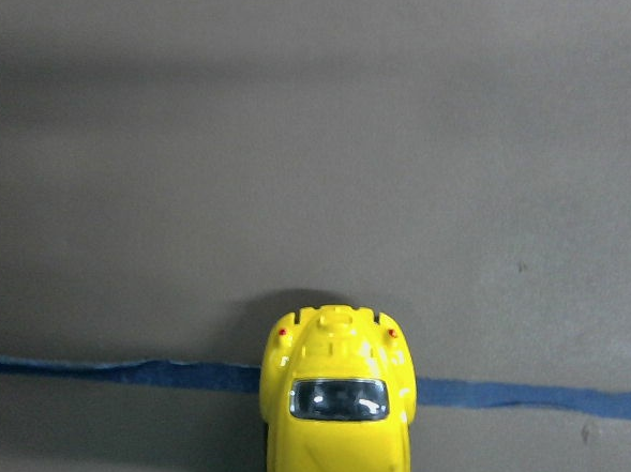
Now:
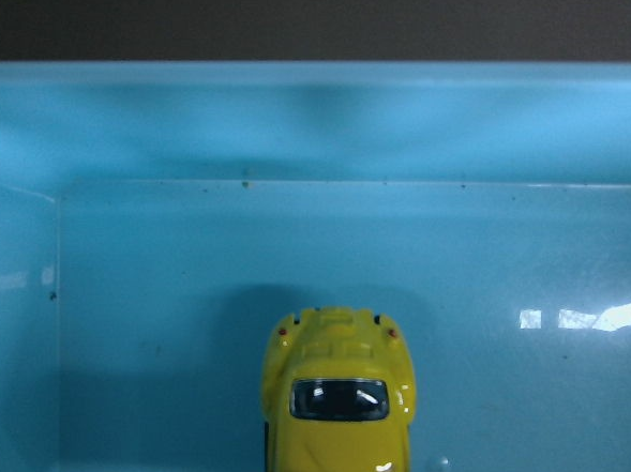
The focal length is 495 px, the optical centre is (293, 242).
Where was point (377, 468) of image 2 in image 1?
moved
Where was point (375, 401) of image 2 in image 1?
moved
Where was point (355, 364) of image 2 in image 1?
moved
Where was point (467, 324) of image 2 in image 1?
out of view
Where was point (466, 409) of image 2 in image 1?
out of view
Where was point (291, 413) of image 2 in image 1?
moved
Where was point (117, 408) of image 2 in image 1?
out of view
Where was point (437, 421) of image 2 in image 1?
out of view
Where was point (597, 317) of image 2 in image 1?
out of view
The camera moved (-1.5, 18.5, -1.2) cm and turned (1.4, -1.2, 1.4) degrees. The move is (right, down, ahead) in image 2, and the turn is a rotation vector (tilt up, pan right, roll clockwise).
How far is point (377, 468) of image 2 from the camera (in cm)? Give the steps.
Same point in image 1: it moved, so can't triangulate
Depth ≈ 11.9 cm
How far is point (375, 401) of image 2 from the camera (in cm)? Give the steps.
Same point in image 1: it moved, so can't triangulate
Depth ≈ 12.6 cm
